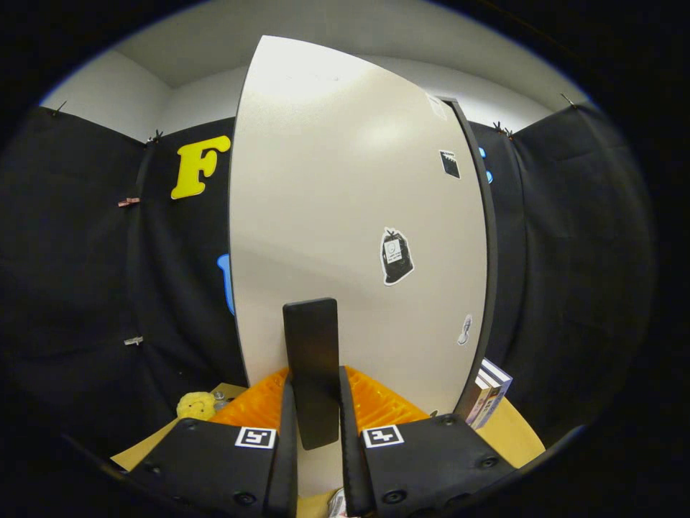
Of the spot at [494, 156] and the spot at [500, 375], nearest the camera position is the spot at [500, 375].
The z-distance from the camera to the spot at [126, 324] is 24 inches.
In camera coordinates, the spot at [502, 187] has a depth of 34 inches.
The spot at [166, 162] lies at roughly 30 inches from the camera.
The spot at [485, 138] is at a depth of 34 inches.
